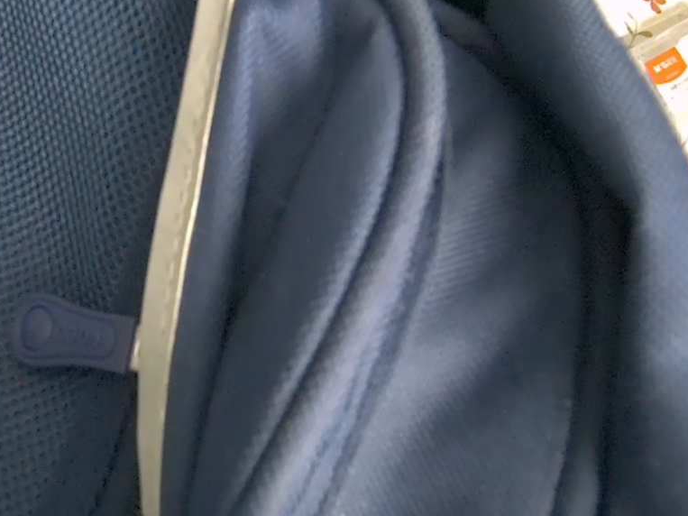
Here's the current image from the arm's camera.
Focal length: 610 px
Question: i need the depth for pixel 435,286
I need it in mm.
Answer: ~92 mm

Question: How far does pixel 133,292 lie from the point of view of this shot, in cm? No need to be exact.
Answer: ~10 cm

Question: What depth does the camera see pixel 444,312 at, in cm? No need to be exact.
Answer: ~9 cm

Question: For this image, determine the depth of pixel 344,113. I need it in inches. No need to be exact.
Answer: ~4 in

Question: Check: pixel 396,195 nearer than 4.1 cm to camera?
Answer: no

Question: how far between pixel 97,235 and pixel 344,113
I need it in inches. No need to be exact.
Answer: ~2 in

